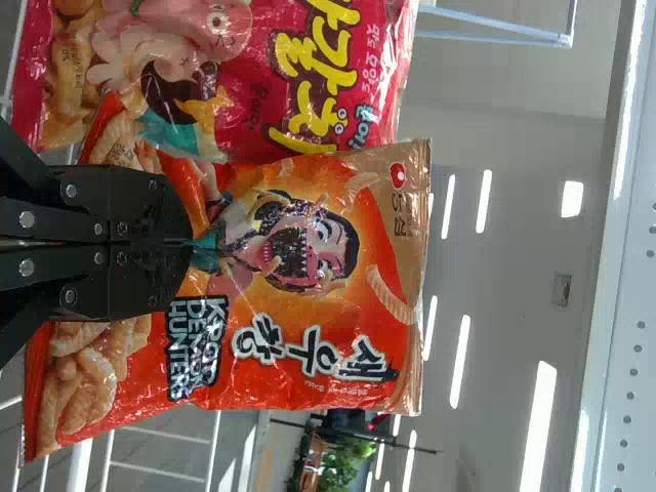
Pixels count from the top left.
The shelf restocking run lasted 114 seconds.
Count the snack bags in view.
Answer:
Two snack bags
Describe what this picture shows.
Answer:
A black gripper is in front of two colourful snack bags with Korean writing, with a white wire rack and a bright interior behind them.
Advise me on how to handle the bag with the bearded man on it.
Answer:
Grip it gently by an edge so the snacks inside don't get crushed and the bag doesn't burst.
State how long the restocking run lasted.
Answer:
114 seconds
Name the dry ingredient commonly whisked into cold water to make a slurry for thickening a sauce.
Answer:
Cornstarch
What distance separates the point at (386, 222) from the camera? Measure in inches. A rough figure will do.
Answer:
Depth: 9 inches.
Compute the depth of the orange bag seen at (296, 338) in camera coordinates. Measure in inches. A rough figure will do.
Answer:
It's about 9 inches away.
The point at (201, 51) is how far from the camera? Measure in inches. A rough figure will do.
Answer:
Roughly 8 inches from the viewpoint.
